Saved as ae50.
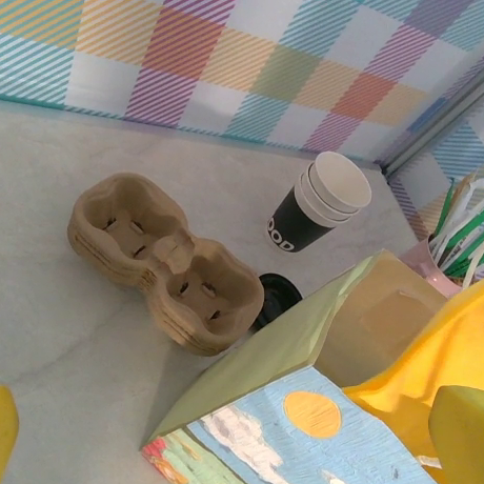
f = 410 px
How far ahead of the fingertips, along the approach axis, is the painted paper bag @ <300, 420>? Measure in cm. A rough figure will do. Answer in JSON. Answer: {"value_cm": 9}
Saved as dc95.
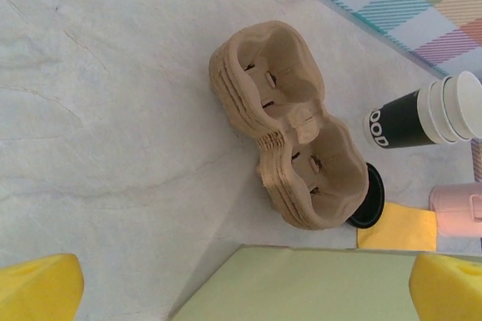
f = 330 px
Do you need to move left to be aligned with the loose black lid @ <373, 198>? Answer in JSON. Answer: {"value": false}
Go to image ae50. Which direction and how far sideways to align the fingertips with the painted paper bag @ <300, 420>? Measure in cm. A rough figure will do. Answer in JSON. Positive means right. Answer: {"right_cm": 4}
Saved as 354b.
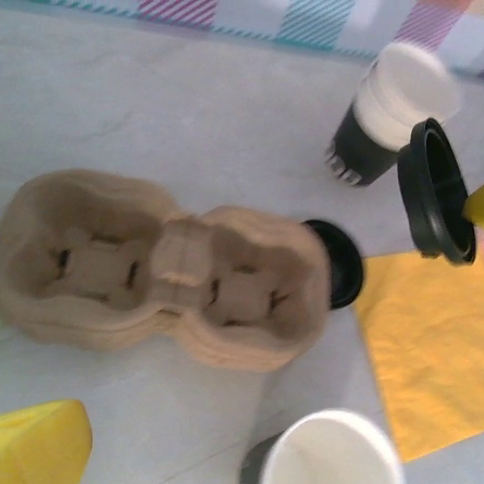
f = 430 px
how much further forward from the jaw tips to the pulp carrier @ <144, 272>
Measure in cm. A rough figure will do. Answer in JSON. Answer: {"value_cm": 19}
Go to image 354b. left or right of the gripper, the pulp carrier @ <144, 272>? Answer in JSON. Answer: {"value": "left"}
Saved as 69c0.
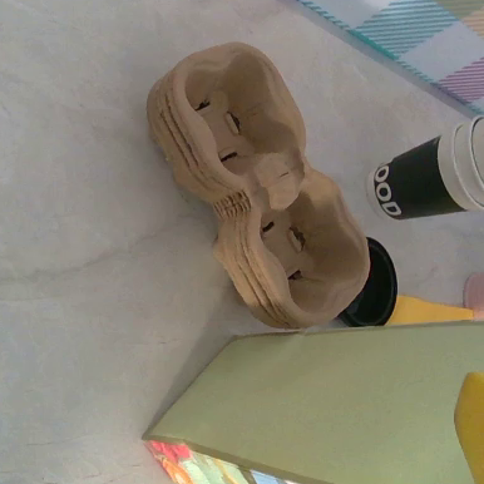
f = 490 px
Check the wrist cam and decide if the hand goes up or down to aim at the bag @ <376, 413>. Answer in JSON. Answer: {"value": "down"}
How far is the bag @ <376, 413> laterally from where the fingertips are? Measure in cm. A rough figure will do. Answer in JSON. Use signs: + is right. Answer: {"right_cm": 8}
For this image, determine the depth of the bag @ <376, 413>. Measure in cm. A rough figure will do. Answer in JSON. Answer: {"value_cm": 22}
